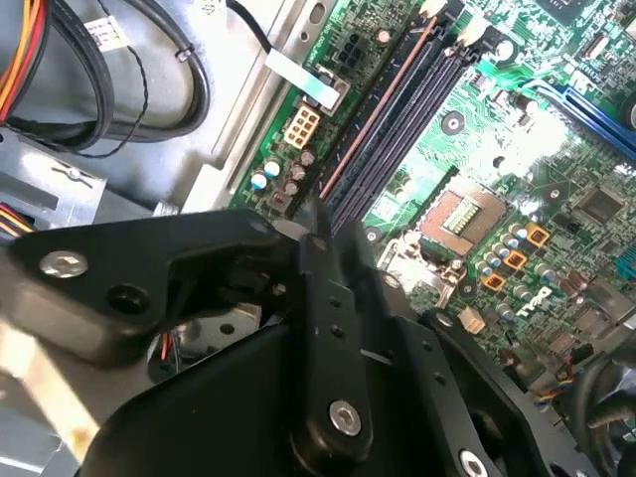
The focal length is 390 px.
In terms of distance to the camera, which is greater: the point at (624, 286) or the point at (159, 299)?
the point at (624, 286)
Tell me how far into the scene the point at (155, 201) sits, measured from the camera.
~23.1 cm
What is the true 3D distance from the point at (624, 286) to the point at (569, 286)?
~2.8 cm
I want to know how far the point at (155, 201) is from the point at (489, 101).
~19.1 cm
